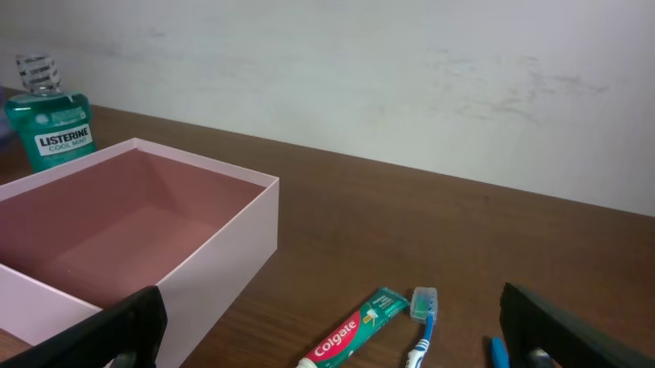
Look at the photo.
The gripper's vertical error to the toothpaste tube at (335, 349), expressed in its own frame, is 0.157 m down.
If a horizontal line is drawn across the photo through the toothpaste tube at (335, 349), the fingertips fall above it.
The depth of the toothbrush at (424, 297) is 0.320 m.
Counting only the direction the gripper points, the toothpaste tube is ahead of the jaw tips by 0.111 m.
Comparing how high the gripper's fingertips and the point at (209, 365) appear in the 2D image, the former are higher.
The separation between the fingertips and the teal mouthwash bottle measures 0.422 m.
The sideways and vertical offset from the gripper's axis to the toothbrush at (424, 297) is 0.095 m to the right and 0.163 m down.
